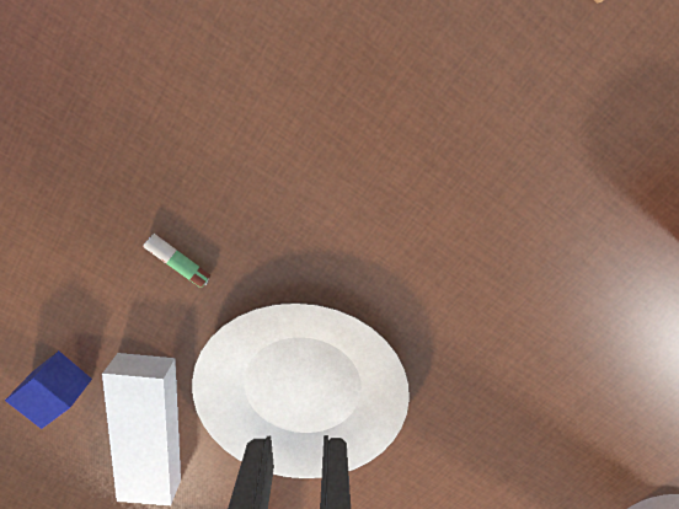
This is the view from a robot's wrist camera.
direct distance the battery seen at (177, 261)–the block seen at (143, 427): 0.13 m
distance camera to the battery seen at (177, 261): 0.33 m
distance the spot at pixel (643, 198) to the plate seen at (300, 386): 0.26 m
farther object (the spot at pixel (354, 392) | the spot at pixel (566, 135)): the spot at pixel (354, 392)
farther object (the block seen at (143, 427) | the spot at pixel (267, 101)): the block seen at (143, 427)
